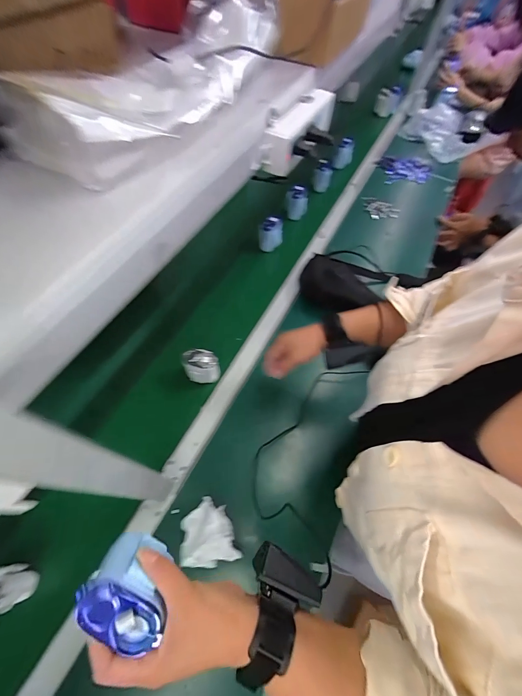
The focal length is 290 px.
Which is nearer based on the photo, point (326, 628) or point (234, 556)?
point (326, 628)

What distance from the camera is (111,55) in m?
0.37

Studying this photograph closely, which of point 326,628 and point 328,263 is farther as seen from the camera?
point 328,263

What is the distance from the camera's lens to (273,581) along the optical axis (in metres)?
0.28

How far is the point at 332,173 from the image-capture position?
104.6 centimetres

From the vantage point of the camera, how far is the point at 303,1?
375mm

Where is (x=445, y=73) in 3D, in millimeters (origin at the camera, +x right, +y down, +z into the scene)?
(879, -1309, 1397)

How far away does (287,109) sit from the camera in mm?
403

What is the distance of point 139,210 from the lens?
28.2 cm

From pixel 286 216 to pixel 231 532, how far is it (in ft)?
2.93

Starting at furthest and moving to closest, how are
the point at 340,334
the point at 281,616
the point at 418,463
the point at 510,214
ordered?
the point at 510,214
the point at 340,334
the point at 281,616
the point at 418,463

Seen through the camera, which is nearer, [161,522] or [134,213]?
[134,213]

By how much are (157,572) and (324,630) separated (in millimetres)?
166

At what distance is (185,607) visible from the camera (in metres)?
0.24

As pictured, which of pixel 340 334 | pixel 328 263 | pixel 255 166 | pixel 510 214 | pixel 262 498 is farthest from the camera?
pixel 510 214

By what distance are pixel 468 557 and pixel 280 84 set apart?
1.767 ft

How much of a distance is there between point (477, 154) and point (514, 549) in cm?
199.2

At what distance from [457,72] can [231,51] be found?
1.79m

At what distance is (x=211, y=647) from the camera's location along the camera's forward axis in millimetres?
239

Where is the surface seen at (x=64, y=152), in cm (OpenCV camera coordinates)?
(-17.1, -16.9, 25.4)

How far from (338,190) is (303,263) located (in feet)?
1.59

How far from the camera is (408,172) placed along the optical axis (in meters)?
1.12

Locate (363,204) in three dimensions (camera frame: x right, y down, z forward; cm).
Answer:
(35.1, -49.2, 100.0)
